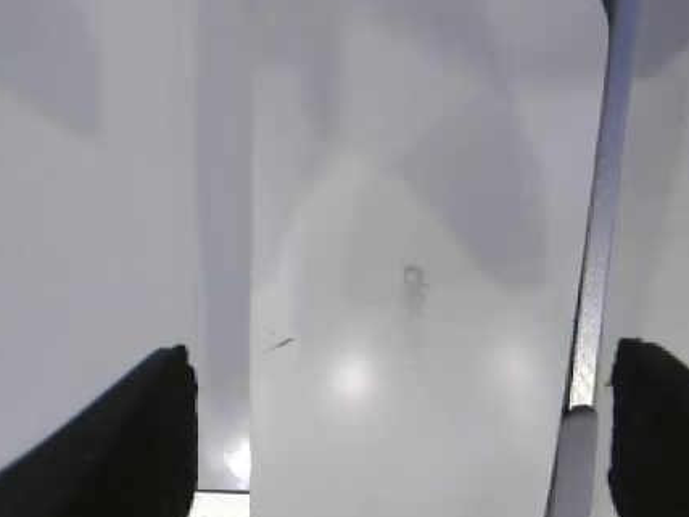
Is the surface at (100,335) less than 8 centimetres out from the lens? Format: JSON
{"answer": false}
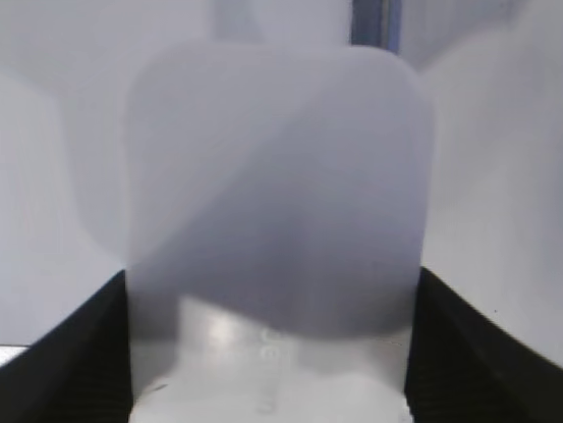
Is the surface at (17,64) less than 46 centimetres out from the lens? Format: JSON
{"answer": true}
